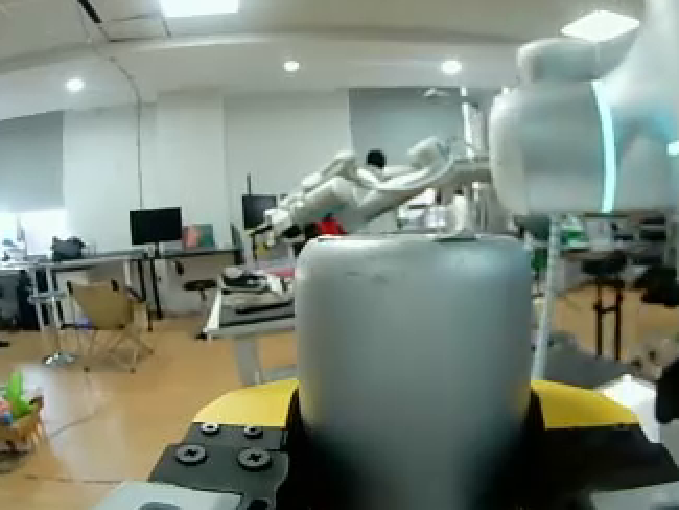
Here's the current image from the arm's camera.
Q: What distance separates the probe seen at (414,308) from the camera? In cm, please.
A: The probe seen at (414,308) sits about 7.2 cm away.
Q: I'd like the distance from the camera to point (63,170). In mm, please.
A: About 4430 mm from the camera.
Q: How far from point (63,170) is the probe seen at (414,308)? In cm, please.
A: Looks like 554.4 cm.
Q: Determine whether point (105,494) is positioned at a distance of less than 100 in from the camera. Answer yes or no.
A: yes
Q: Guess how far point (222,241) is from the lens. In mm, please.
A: 4729 mm, roughly.
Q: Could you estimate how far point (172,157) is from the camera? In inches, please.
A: Somewhere near 178.8 in.
